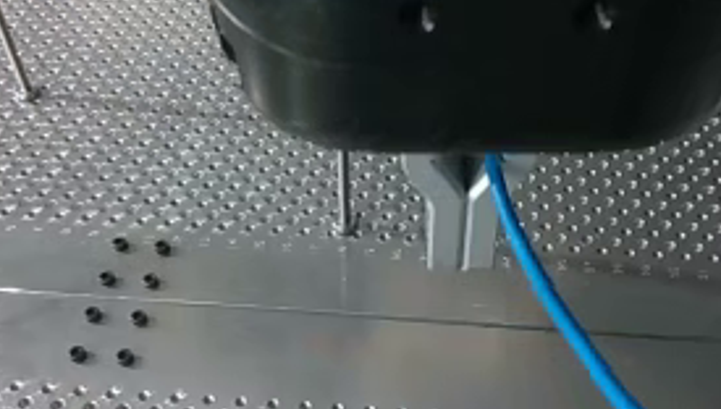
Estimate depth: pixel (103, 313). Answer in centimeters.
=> approximately 54.5 centimeters
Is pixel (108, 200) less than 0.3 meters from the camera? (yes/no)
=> no
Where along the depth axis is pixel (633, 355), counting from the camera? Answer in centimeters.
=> approximately 52.2 centimeters
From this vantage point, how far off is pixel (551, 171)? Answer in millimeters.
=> approximately 631 millimeters
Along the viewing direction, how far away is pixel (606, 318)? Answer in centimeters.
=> approximately 54.1 centimeters
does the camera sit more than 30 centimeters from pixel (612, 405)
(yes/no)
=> yes
